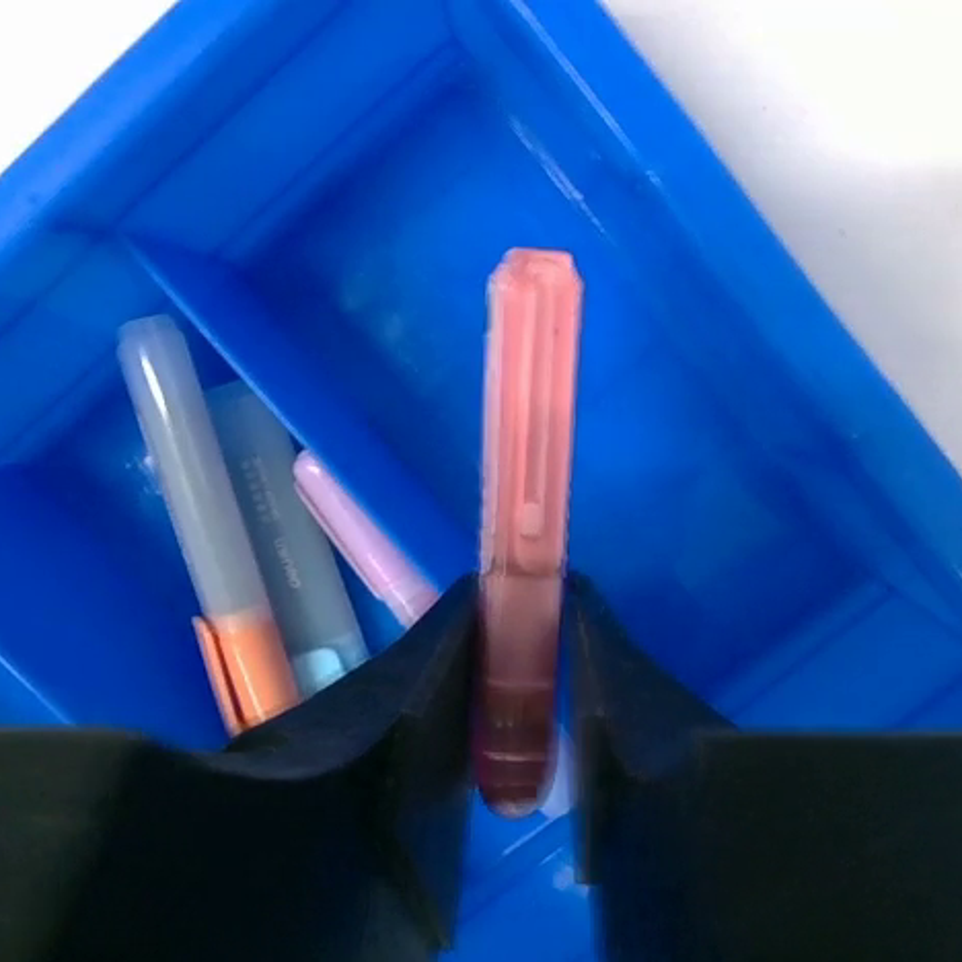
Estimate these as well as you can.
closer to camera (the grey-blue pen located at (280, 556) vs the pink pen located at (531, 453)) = The pink pen
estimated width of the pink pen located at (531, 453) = 1.2 cm
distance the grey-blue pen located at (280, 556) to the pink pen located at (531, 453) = 11.7 cm
